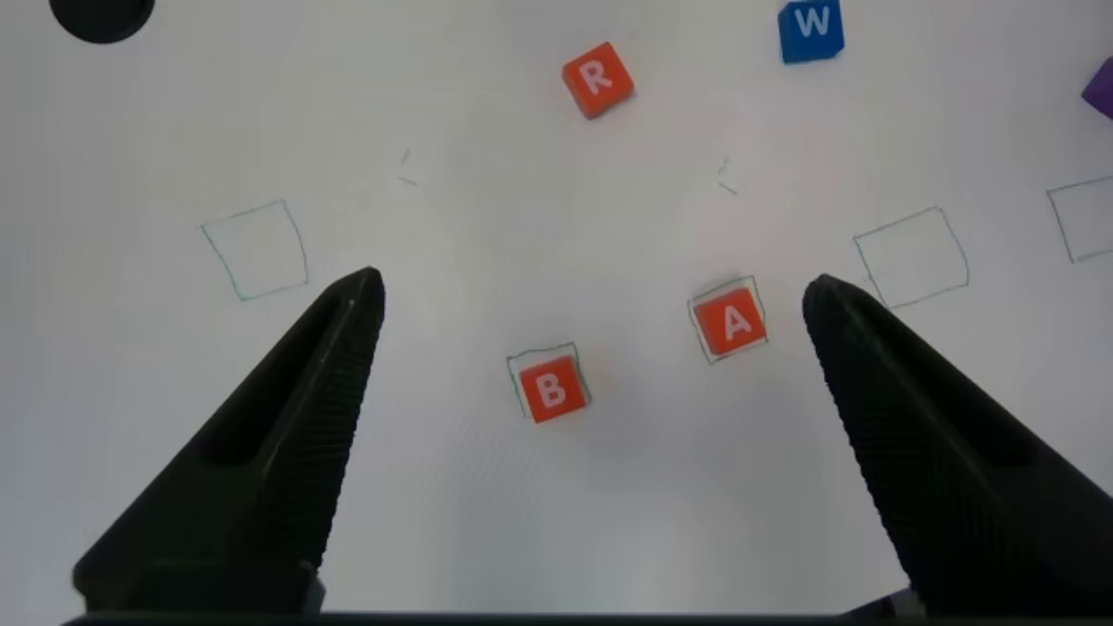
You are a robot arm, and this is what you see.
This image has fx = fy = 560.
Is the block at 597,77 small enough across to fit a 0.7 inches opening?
No
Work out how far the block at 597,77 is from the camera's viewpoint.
31.0 centimeters
